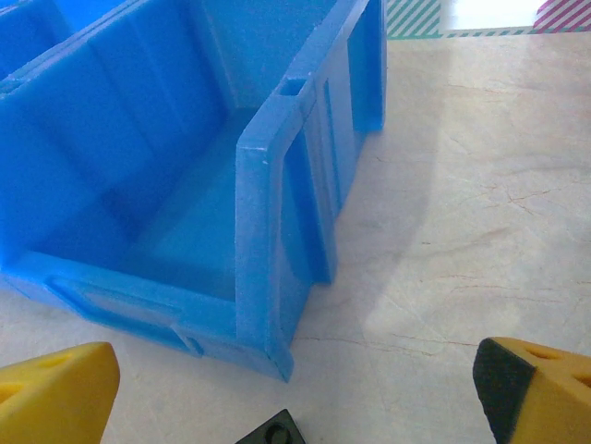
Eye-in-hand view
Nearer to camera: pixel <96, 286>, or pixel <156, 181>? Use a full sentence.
In this photo, of pixel <96, 286> and pixel <156, 181>, the one closer to the camera is pixel <96, 286>.
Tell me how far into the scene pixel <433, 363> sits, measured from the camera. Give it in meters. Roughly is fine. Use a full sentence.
From where the picture was taken, pixel <433, 363> is about 0.16 m away.
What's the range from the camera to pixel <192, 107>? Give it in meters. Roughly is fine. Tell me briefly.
Along the camera's viewing axis, pixel <192, 107> is 0.28 m out.
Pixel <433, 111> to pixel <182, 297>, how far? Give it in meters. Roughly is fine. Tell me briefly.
The distance from pixel <433, 111> to pixel <182, 297> is 0.24 m.
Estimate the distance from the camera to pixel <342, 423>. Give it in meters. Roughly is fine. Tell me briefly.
The depth of pixel <342, 423> is 0.15 m.
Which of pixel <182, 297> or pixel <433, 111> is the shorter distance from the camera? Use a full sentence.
In this photo, of pixel <182, 297> and pixel <433, 111>, the one closer to the camera is pixel <182, 297>.
